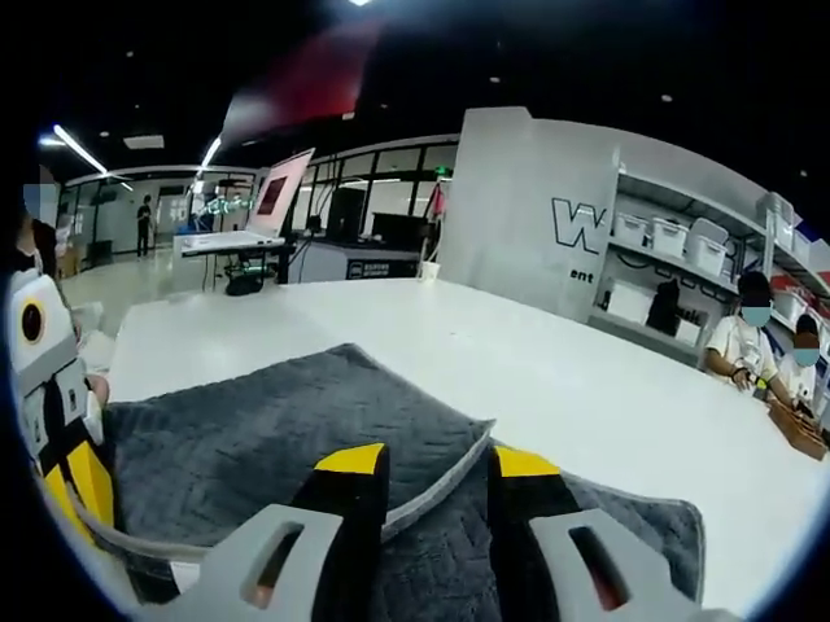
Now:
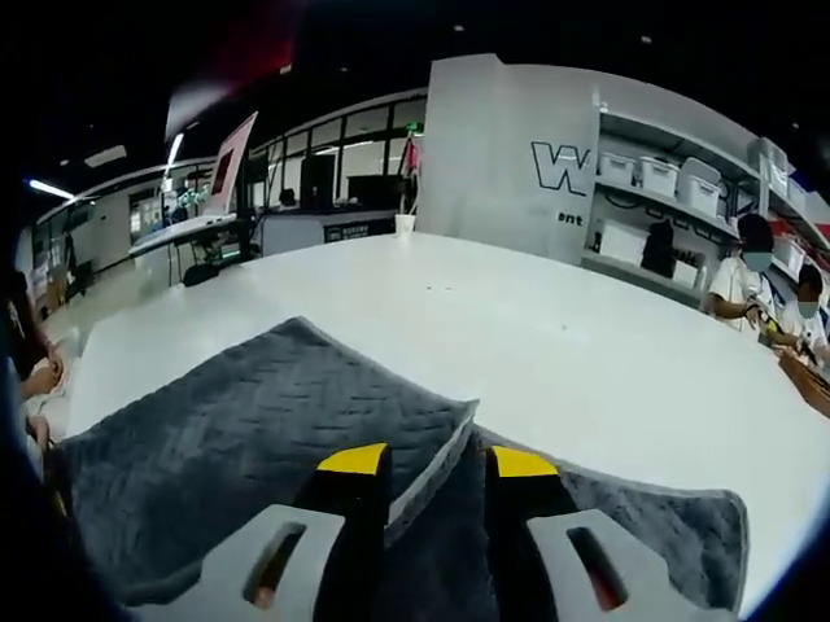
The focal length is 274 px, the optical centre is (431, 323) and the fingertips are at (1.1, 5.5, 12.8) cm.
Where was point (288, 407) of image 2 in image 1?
[351, 409]
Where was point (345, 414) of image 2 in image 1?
[397, 418]
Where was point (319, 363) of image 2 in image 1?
[371, 381]
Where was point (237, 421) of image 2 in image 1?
[309, 414]
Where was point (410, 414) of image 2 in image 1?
[443, 425]
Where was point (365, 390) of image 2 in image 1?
[410, 404]
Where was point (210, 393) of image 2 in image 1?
[281, 391]
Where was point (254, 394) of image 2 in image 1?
[321, 397]
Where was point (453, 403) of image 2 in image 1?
[475, 421]
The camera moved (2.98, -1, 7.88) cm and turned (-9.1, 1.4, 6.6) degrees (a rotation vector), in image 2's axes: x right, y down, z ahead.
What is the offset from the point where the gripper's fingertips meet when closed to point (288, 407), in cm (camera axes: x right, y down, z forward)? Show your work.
In image 1: (351, 409)
Lens distortion: too large to triangulate
Depth: about 17.3 cm
Right of the camera: about -10.3 cm
Down from the camera: about 6.1 cm
From the fingertips = (right, down, depth) - fingertips = (-10.3, 6.1, 17.3) - (1.1, 5.5, 12.8) = (-11.4, 0.6, 4.5) cm
Would closing now pinch that exact spot? no
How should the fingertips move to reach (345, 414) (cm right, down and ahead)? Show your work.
In image 1: (397, 418)
Lens distortion: too large to triangulate
Depth: about 17.7 cm
Right of the camera: about -5.9 cm
Down from the camera: about 6.3 cm
From the fingertips = (right, down, depth) - fingertips = (-5.9, 6.3, 17.7) - (1.1, 5.5, 12.8) = (-7.0, 0.8, 4.9) cm
Would closing now pinch that exact spot? no
